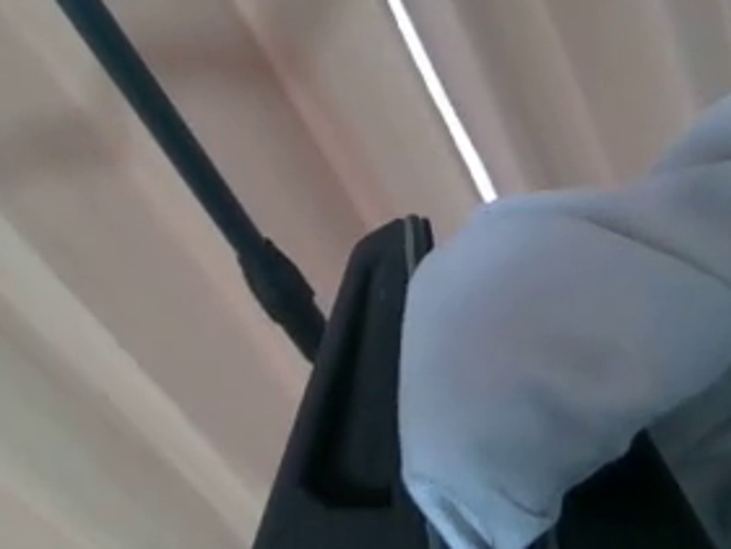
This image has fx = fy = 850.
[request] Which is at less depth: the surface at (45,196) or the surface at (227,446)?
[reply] The surface at (45,196) sits closer.
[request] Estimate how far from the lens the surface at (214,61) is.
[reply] Its depth is about 75.0 cm.
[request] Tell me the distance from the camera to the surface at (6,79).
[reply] The depth is 76.3 cm.
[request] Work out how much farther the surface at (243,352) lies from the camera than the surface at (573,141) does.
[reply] By about 15.4 cm.
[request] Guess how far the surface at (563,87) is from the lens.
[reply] Around 78.8 cm.
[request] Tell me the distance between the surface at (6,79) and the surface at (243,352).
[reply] Close to 38.4 cm.
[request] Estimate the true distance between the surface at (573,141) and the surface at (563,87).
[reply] Roughly 5.9 cm in a straight line.
